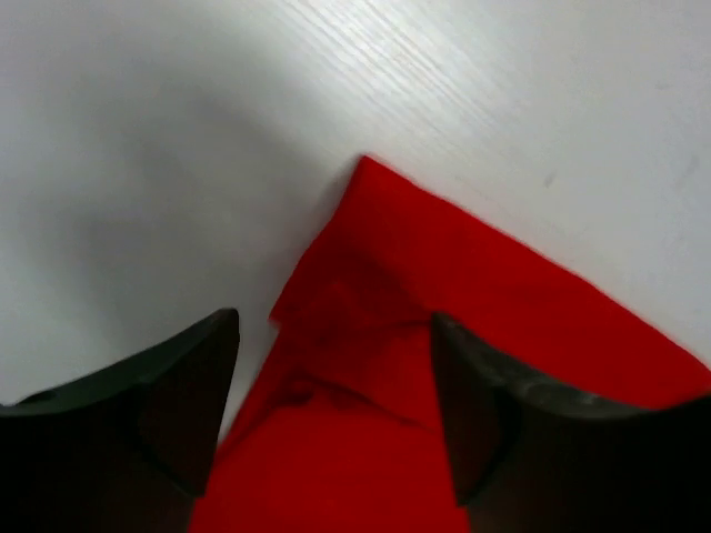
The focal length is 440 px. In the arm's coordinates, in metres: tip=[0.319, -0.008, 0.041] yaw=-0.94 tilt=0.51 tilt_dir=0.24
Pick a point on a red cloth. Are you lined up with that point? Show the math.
Red cloth: at (334, 446)
Where the gripper would land: (318, 281)
Gap right in the image ≈ 0.006 m
Gap up in the image ≈ -0.094 m
Image right, in the arm's axes = (cos(yaw), sin(yaw)) = (cos(-0.94), sin(-0.94)) = (0.590, -0.808)
Image up, in the arm's axes = (-sin(yaw), cos(yaw)) = (0.808, 0.590)
Move = gap right × image right + gap up × image up = 0.006 × (0.590, -0.808) + (-0.094) × (0.808, 0.590) = (-0.072, -0.060) m
Goal = tip + move = (0.319, -0.008) + (-0.072, -0.060) = (0.247, -0.068) m
Length of the move = √((-0.072)² + (-0.060)²) = 0.094 m
Lined up (within 0.02 m)? 0.094 ≥ 0.02, so no
